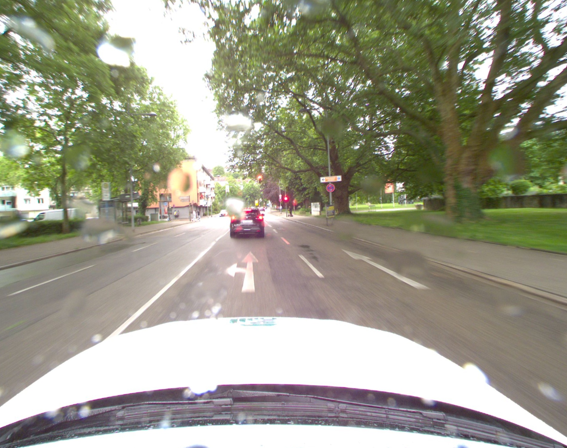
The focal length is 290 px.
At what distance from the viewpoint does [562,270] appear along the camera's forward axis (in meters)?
6.82

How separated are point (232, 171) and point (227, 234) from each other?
1634 centimetres

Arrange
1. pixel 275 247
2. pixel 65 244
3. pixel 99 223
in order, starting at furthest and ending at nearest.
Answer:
pixel 99 223
pixel 65 244
pixel 275 247

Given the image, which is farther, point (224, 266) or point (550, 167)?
point (550, 167)

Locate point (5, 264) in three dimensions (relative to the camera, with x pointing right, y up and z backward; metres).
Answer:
(-9.50, -1.38, -8.90)

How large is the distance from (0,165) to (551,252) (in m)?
55.8

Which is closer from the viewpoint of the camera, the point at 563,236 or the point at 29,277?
the point at 29,277

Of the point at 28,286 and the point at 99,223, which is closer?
the point at 28,286

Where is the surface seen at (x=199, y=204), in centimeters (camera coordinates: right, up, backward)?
(-1787, 404, -5883)

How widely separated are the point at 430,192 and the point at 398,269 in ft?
93.2

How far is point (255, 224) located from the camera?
14661mm

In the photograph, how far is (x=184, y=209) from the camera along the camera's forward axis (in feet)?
180

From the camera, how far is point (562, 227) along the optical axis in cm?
1220

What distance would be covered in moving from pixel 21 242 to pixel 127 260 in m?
9.62

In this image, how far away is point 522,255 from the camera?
8259 mm

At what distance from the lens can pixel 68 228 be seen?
1942 centimetres

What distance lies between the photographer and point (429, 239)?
39.7ft

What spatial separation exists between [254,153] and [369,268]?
26.8 metres

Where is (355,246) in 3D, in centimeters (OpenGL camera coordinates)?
(266, -81, -1154)

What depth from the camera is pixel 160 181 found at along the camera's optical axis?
104 feet

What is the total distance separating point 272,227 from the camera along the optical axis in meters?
23.2

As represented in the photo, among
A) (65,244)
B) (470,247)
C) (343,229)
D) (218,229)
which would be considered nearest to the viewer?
(470,247)

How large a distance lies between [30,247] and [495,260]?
59.5 feet
